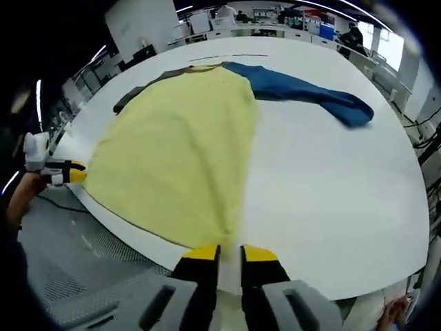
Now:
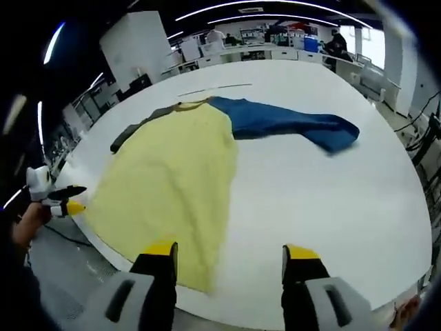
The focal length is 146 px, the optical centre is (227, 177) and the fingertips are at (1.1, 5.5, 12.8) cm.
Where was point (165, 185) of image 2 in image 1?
[178, 137]
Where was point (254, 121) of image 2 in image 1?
[274, 85]
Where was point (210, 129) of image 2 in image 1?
[228, 88]
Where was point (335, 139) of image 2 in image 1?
[352, 116]
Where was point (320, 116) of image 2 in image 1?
[337, 92]
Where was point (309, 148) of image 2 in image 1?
[327, 119]
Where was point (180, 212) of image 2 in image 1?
[196, 163]
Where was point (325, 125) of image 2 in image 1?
[342, 101]
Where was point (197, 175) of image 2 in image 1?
[215, 128]
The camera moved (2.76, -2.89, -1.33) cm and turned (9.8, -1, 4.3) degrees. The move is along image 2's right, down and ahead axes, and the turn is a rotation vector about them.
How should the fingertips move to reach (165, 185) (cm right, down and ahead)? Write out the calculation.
Same point in image 1: (178, 137)
Lens distortion: too large to triangulate
Depth by eye ≈ 21.6 cm
Right of the camera ≈ -9.7 cm
Down from the camera ≈ 1.3 cm
From the fingertips = (right, down, depth) - fingertips = (-9.7, 1.3, 21.6) - (1.1, 5.5, 12.8) = (-10.8, -4.2, 8.8) cm
If I closed now, would that point be between the fingertips? no
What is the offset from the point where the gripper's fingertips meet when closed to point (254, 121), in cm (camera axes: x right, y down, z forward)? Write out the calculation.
Same point in image 1: (274, 85)
Lens distortion: too large to triangulate
Depth by eye ≈ 25.8 cm
Right of the camera ≈ 5.2 cm
Down from the camera ≈ -10.5 cm
From the fingertips = (right, down, depth) - fingertips = (5.2, -10.5, 25.8) - (1.1, 5.5, 12.8) = (4.1, -16.0, 13.0) cm
If I closed now, would that point be between the fingertips? no
